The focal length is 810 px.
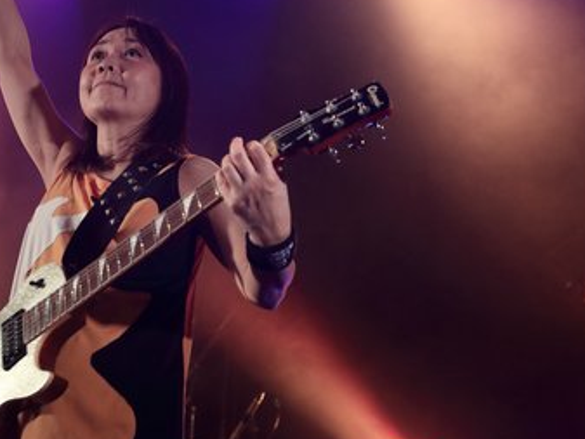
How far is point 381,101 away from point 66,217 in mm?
1235

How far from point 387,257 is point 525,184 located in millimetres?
1283

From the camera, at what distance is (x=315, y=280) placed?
686cm

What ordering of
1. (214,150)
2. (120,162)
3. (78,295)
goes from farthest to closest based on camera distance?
1. (214,150)
2. (120,162)
3. (78,295)

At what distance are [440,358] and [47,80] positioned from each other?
12.9 ft

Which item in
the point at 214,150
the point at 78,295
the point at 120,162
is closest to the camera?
the point at 78,295

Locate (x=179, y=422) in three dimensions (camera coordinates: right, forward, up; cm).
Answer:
(-37, 262, -66)

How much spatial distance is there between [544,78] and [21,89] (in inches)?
179

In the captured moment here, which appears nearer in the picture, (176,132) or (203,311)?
(176,132)

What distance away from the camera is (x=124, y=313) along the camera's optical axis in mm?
2657

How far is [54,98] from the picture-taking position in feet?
20.7

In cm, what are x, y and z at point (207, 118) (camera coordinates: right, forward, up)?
(-70, 659, 83)

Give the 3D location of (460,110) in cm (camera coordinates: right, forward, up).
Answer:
(139, 676, 91)

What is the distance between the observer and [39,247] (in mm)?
3021

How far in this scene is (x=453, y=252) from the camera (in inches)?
273

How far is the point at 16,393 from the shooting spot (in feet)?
8.26

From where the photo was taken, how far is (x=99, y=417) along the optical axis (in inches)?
97.7

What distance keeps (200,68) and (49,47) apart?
48.8 inches

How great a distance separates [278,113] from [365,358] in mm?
2160

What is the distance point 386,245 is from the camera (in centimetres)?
696

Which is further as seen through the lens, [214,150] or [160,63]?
[214,150]

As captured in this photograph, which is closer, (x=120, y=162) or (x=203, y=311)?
(x=120, y=162)

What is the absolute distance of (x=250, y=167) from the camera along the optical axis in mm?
2569
